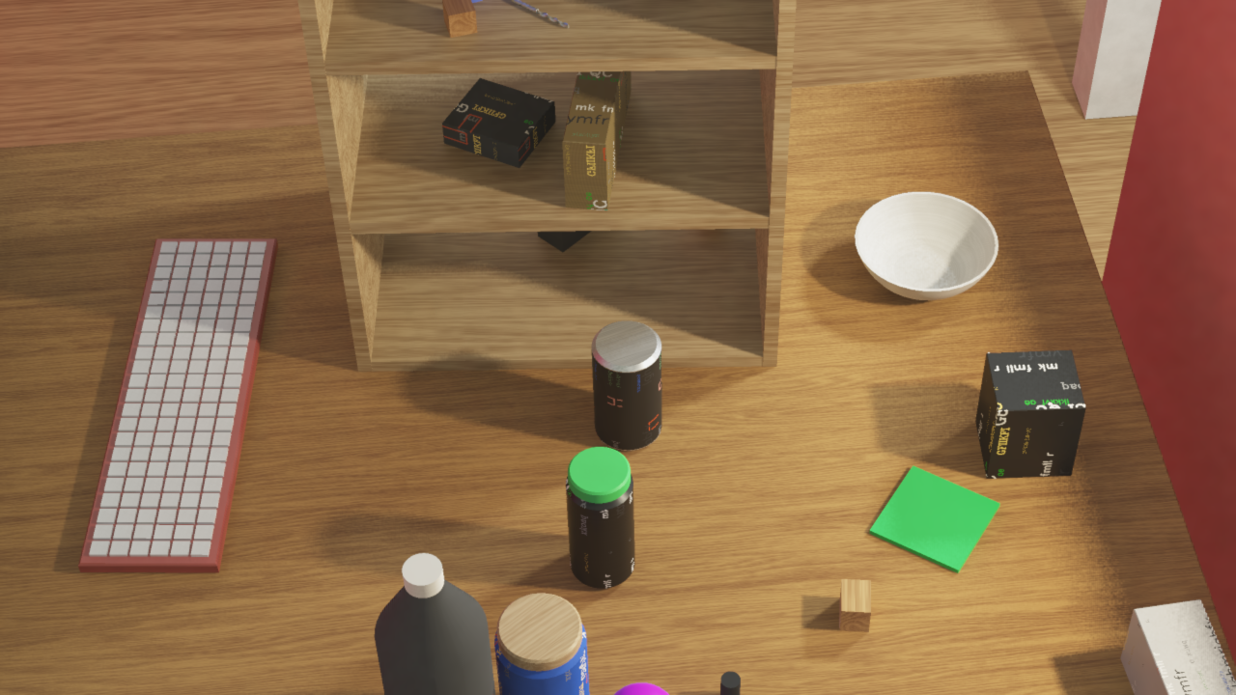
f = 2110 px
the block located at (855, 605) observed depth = 1.89 metres.
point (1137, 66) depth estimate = 3.62 metres.
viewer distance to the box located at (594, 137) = 1.93 metres.
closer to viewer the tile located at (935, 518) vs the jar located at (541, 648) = The jar.
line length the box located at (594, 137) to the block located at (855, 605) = 0.49 metres.
